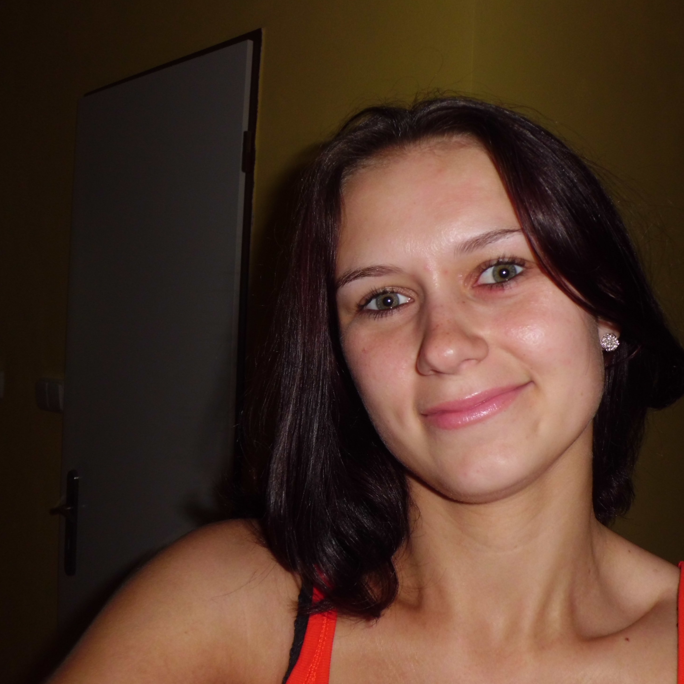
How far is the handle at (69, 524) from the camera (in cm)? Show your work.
Endpoints: (69, 470), (66, 574)
Physical size ≈ 23.4 cm
Size in the image = sqrt((69 - 66)^2 + (574 - 470)^2) = 104 px
Focal length ≈ 760 px
Distance from the camera = focal length * physical size / size in the image = 760 * 23.4 / 104 = 171.0 cm
